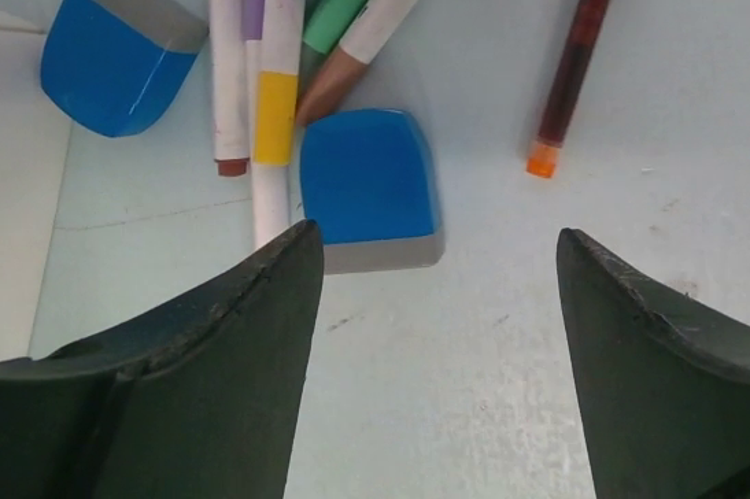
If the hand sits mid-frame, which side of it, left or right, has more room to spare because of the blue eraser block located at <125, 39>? right
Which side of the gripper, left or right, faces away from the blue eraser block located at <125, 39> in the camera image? right
